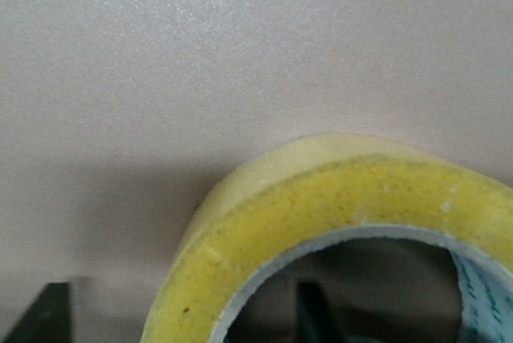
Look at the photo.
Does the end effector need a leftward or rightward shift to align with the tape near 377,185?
Right
